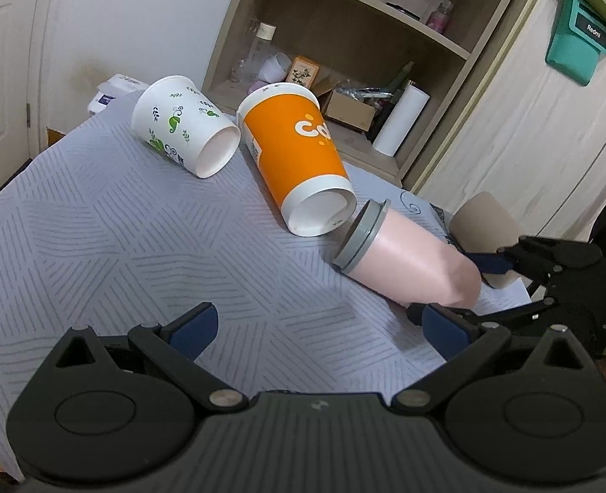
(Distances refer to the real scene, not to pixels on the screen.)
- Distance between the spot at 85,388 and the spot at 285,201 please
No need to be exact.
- 22 cm.
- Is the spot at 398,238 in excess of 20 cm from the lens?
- Yep.
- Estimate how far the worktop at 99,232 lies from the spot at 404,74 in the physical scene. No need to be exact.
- 86 cm.
